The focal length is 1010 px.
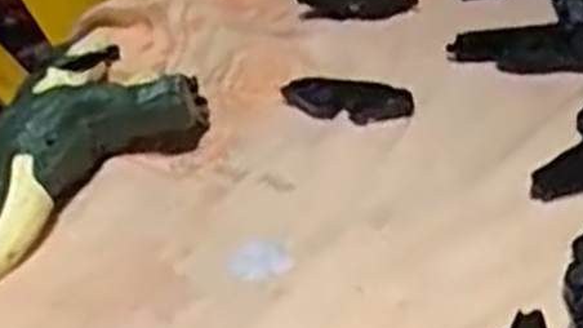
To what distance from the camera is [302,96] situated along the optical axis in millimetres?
580

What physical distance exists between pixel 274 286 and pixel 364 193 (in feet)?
0.249

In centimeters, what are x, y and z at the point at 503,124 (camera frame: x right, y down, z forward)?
(11.5, -2.1, 53.6)

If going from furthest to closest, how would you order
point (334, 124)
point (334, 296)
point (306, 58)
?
point (306, 58)
point (334, 124)
point (334, 296)

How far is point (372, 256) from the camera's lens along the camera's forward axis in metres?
0.465

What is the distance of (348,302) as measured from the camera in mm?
440

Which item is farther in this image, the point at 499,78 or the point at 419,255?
the point at 499,78

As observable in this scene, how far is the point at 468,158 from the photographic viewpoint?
0.515 m

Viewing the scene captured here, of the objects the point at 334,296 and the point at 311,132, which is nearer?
the point at 334,296

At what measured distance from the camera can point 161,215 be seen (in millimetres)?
530

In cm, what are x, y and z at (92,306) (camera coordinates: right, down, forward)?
(-9.0, 6.5, 47.7)

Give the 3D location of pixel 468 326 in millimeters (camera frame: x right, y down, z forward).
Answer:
(72, 66, 409)

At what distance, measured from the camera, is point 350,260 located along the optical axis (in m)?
0.466

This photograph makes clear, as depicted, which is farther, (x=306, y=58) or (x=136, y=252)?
(x=306, y=58)

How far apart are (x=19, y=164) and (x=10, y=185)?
12mm

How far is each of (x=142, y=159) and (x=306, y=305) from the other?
18.0 centimetres

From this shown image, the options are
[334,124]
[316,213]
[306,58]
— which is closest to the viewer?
[316,213]

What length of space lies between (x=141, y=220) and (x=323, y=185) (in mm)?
95

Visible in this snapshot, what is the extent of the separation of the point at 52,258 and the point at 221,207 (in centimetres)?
8.6

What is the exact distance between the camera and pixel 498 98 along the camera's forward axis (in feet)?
1.844

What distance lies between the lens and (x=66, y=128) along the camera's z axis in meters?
0.560

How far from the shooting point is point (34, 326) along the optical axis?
47.1 cm

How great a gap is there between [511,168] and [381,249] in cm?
8.3
